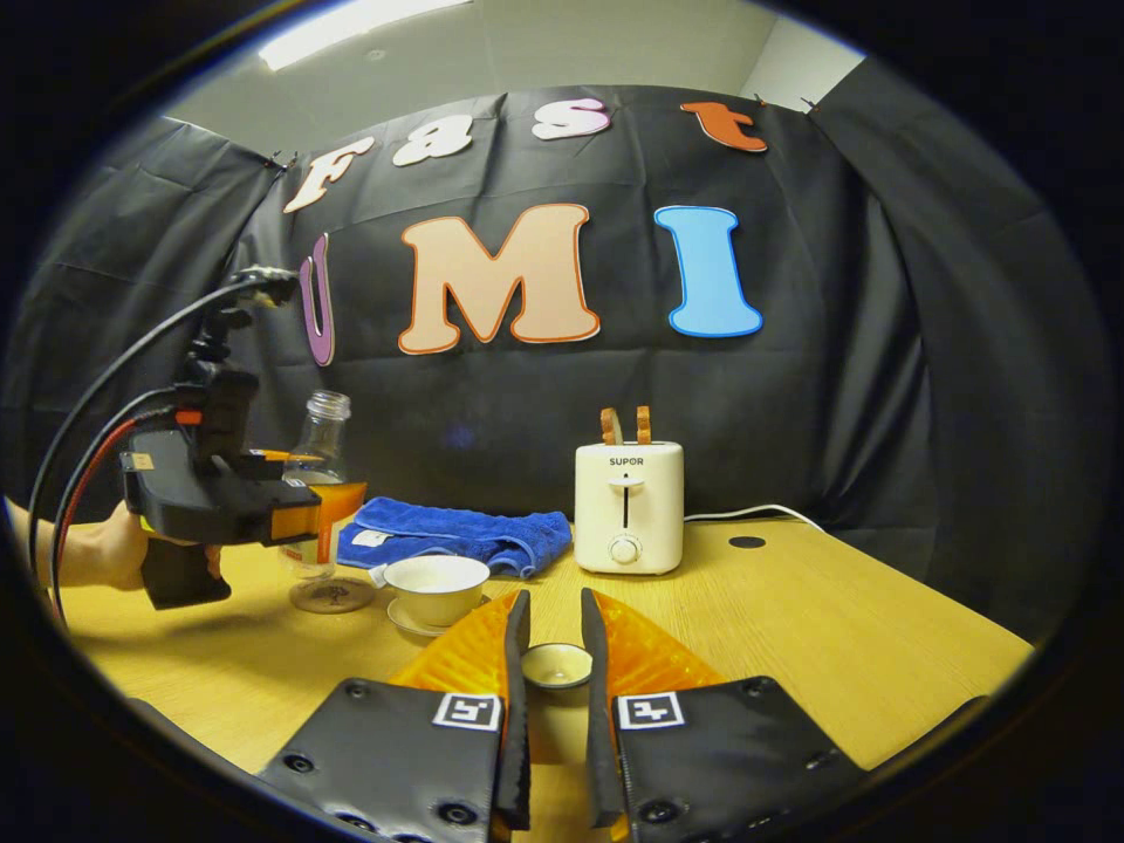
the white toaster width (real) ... 13 centimetres
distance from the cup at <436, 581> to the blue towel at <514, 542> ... 16 centimetres
